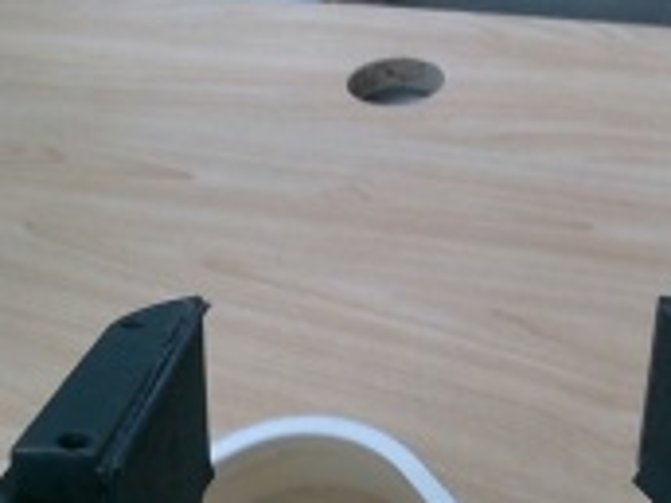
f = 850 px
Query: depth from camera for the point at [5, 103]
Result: Around 46.6 cm.
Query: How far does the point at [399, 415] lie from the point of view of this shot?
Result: Around 26.9 cm.
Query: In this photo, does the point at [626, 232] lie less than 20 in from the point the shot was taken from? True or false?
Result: True.
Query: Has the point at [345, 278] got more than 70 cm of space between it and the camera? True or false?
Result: False.
